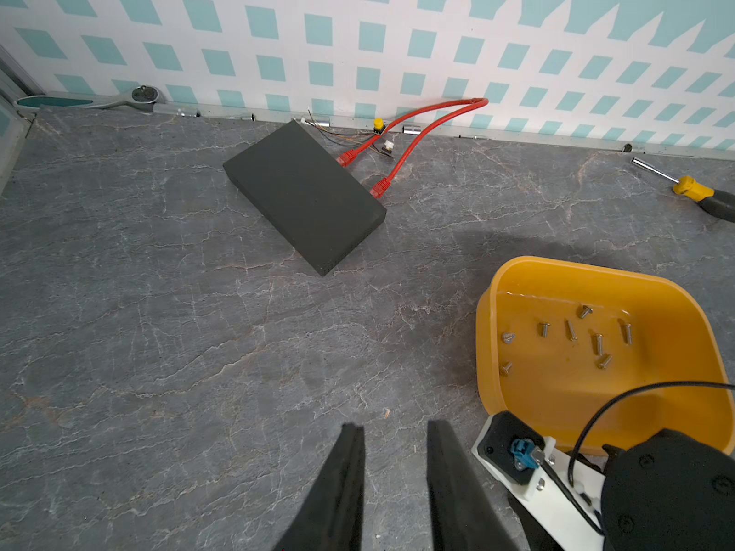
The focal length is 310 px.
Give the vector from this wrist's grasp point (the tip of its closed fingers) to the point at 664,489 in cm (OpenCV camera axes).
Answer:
(12.1, 3.9, 2.9)

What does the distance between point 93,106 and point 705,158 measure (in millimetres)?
911

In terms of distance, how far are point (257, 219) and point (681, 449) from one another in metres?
0.37

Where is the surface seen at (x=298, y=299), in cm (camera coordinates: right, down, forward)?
(-7.0, 2.3, 32.9)

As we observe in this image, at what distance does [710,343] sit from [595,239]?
0.527 feet

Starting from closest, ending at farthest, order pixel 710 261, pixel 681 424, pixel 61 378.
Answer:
pixel 61 378, pixel 681 424, pixel 710 261

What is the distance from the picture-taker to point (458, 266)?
0.36 metres

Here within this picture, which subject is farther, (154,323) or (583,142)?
(583,142)

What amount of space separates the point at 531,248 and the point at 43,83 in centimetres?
63.0

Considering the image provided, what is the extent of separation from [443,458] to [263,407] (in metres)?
0.26

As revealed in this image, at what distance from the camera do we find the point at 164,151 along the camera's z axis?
371 mm

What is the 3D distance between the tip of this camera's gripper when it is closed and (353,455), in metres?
0.02

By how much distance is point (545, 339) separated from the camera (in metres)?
0.34

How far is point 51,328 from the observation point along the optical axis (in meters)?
0.30

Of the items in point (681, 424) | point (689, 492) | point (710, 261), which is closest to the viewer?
point (689, 492)

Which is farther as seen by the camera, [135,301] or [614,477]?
[135,301]

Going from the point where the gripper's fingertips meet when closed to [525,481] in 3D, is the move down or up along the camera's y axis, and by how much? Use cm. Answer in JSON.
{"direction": "down", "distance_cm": 7.3}

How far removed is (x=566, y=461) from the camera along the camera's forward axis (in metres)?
0.19

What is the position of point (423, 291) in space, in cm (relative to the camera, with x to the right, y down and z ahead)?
(6.5, 1.7, 34.6)

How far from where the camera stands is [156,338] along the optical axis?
304 millimetres

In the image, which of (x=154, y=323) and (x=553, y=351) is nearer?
(x=154, y=323)

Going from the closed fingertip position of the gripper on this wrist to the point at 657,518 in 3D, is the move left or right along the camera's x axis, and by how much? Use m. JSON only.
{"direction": "right", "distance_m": 0.115}

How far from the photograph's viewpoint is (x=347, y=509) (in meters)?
0.07

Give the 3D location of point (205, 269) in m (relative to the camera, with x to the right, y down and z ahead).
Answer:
(-0.165, -0.006, 0.330)

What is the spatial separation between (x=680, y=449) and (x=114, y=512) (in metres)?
0.37

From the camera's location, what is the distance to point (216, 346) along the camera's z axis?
0.31 metres

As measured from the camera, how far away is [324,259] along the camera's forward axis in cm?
32.0
